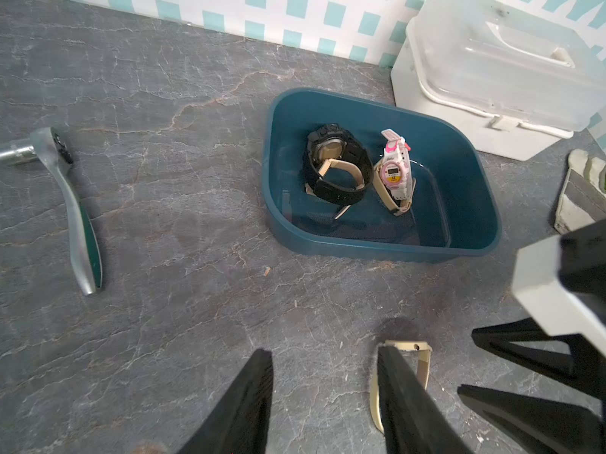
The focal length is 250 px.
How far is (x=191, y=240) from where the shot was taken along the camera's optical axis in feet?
0.801

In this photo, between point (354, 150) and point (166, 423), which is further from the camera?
point (354, 150)

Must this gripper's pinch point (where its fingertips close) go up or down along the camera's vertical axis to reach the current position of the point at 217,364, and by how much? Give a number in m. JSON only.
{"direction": "down", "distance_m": 0.054}

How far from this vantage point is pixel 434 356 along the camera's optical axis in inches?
9.71

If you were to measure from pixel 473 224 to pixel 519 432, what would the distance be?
0.185m

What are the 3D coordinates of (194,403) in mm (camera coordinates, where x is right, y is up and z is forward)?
(-79, -122, 197)

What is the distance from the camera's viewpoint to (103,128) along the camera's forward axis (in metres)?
0.271

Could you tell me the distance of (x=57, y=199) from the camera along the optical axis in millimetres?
236

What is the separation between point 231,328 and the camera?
8.73 inches

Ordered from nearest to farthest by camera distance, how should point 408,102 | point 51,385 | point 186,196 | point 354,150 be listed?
1. point 51,385
2. point 186,196
3. point 354,150
4. point 408,102

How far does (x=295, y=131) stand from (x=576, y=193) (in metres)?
0.493

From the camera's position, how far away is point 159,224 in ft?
0.801

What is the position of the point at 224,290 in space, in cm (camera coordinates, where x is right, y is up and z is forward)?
(-6.8, -5.3, 23.3)

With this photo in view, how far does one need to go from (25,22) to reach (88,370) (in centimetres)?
36.5

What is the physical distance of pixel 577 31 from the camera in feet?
1.420

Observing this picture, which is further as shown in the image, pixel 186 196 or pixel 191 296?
pixel 186 196

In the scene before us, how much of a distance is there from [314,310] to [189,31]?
0.385 metres

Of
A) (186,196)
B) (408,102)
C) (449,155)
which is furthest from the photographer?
(408,102)

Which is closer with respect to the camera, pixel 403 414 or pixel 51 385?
pixel 403 414

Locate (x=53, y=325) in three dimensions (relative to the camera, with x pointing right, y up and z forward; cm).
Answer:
(-17.9, -6.7, 20.0)

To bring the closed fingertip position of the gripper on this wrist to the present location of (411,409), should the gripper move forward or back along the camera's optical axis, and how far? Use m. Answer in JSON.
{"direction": "back", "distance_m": 0.032}

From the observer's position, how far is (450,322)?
0.264 metres

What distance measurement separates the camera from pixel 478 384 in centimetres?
24.3

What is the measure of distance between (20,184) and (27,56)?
6.01 inches

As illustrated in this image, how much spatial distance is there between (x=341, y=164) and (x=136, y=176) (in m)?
0.209

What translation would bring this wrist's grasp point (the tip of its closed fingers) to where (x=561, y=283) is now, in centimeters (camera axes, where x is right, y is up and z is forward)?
(9.8, 2.6, 0.0)

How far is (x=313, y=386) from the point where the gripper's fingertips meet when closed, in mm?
142
